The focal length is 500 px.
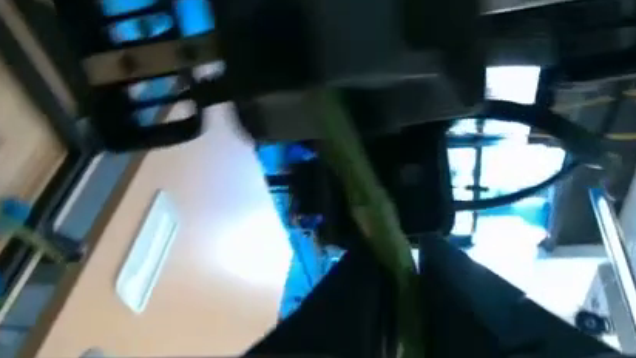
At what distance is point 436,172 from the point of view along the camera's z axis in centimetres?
17.8

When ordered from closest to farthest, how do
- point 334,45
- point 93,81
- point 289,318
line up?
point 289,318 < point 334,45 < point 93,81

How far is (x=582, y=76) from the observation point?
148 millimetres

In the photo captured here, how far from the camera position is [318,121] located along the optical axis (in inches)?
3.68

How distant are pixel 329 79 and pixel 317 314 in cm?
4.5

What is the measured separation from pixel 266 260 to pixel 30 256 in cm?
85.4

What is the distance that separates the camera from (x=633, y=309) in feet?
12.991

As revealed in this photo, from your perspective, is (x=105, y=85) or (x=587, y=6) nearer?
(x=587, y=6)

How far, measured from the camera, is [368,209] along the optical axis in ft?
0.319

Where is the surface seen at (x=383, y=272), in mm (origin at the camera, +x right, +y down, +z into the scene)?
(12, 17, 91)

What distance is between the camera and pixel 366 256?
9.1cm

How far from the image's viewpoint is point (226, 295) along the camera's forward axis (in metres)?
1.104

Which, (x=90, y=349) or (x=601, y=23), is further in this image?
(x=90, y=349)

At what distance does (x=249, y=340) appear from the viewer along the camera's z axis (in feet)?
4.065

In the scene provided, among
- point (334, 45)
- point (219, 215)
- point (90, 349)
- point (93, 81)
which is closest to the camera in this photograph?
point (334, 45)

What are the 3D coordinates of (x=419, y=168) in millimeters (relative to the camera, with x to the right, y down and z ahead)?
(37, -4, 178)

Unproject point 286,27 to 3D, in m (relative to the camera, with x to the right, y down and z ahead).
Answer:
(-0.006, -0.028, 0.093)

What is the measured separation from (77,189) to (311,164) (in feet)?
1.663

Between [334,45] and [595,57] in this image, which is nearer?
[334,45]

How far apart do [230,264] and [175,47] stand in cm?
100.0

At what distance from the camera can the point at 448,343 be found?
0.080 metres

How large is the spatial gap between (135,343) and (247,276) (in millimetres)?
488
